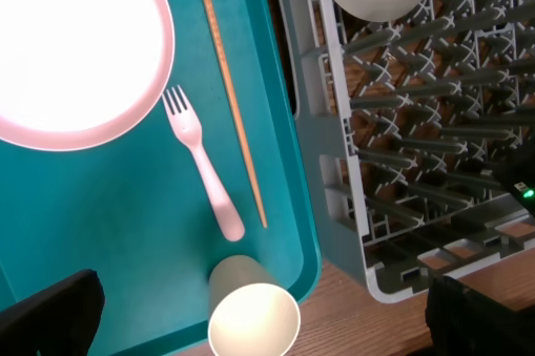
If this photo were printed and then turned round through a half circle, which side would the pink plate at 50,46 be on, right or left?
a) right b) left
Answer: a
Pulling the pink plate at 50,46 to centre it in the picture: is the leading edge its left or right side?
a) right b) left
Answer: a
